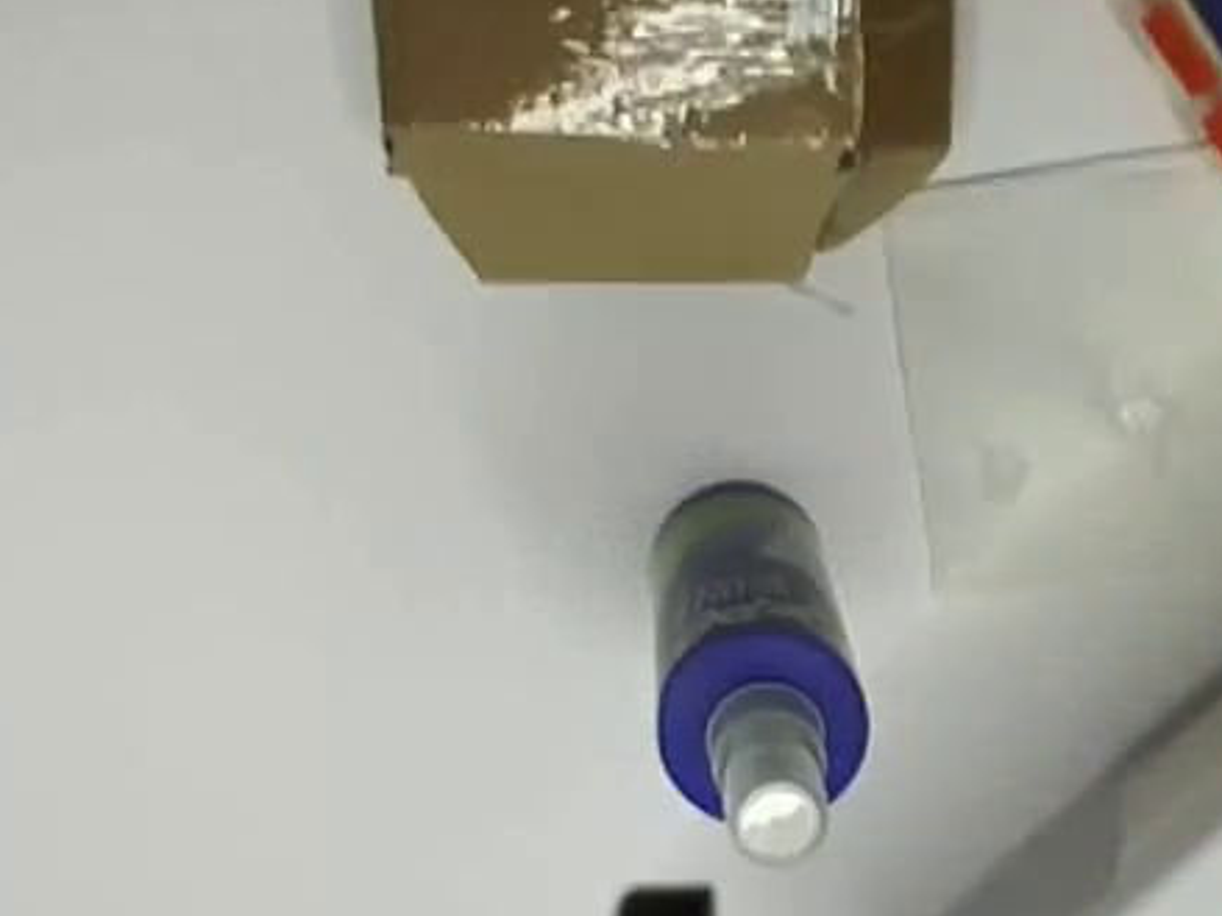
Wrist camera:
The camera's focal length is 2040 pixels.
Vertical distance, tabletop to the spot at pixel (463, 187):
2 inches.
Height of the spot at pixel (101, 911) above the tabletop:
0 inches.
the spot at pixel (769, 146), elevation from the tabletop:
2 inches.
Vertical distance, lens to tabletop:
23 inches.
